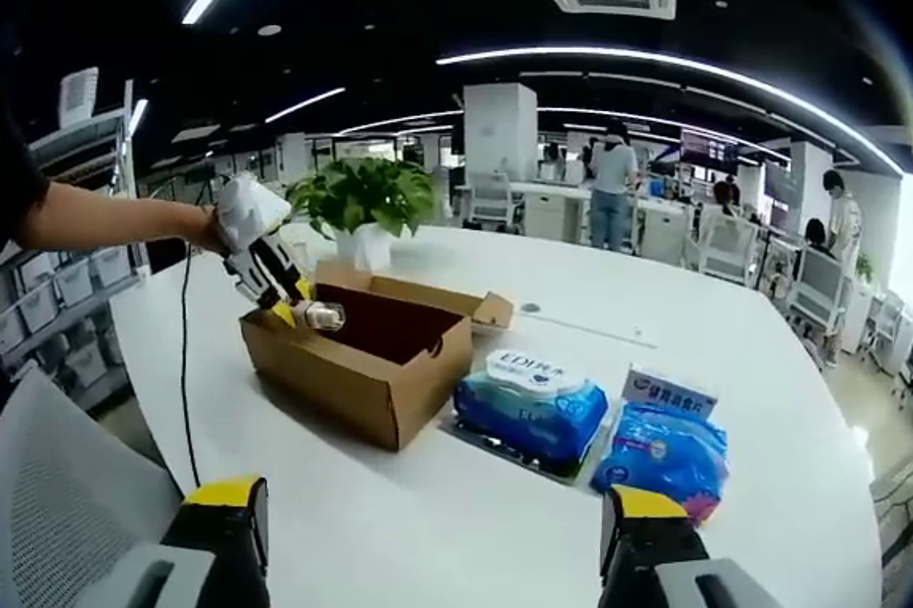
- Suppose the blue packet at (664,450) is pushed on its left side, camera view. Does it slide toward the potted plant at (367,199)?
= no
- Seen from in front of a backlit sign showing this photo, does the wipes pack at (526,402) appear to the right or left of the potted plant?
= right
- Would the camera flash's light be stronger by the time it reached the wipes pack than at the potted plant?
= yes
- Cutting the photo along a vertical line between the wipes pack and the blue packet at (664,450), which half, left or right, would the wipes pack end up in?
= left
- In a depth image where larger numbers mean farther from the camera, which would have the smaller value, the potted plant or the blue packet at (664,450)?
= the blue packet
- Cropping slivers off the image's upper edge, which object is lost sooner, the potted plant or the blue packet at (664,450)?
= the potted plant
